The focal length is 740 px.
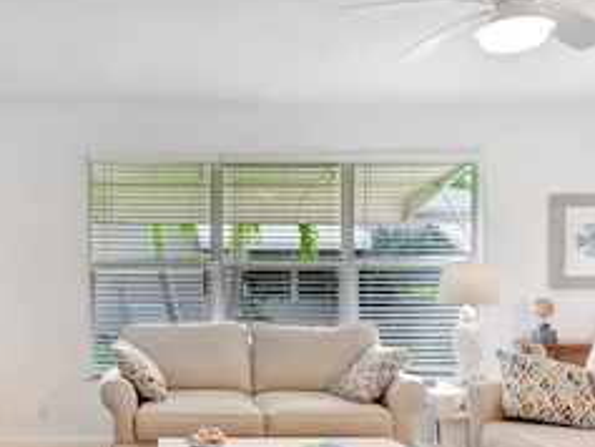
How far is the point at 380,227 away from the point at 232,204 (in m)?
1.11

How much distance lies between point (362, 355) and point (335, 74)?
1.79 metres

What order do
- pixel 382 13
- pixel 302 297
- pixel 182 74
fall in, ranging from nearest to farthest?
pixel 382 13, pixel 182 74, pixel 302 297

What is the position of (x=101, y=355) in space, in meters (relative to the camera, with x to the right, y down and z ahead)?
(-1.43, 0.96, 5.21)

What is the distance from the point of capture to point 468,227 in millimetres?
5846

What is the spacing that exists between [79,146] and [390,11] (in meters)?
2.58

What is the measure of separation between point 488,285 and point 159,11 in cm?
276

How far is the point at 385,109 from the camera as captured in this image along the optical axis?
5711 mm

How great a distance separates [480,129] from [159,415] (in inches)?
126

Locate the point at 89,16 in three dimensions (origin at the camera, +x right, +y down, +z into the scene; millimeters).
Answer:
(-994, -975, 3473)

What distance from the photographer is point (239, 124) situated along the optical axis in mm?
5503

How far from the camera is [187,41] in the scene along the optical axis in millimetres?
3934

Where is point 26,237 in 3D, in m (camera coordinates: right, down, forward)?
(-1.95, 0.10, 5.11)

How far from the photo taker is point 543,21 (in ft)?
9.58

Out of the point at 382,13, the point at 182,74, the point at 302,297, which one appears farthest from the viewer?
the point at 302,297

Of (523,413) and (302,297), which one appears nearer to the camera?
(523,413)

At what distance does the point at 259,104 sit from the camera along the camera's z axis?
5.46 m

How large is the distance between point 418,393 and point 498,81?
2058mm

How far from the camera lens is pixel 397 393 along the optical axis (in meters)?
4.55

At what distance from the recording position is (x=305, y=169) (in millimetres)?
5605

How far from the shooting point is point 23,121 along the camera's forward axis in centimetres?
516

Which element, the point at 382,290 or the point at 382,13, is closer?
the point at 382,13

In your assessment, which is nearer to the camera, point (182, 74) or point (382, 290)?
point (182, 74)
